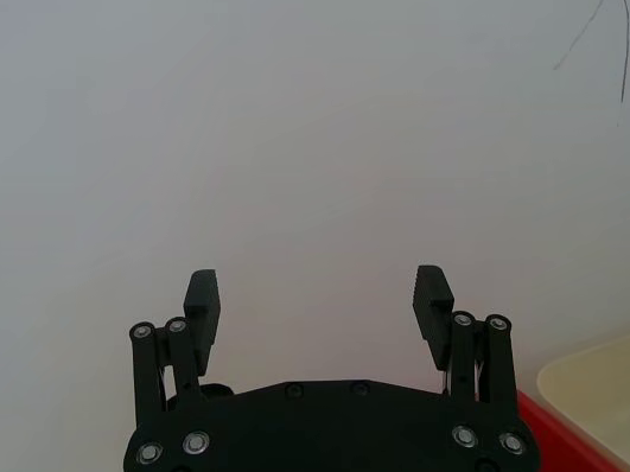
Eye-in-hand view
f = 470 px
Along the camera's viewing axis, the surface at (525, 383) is 459 millimeters out.
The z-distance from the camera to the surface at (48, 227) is 340 millimeters.
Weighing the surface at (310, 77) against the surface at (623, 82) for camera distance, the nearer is the surface at (310, 77).
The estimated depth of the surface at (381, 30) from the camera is 357 millimeters.
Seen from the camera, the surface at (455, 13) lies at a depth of 365 millimeters.
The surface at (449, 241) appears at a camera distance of 423 millimeters.
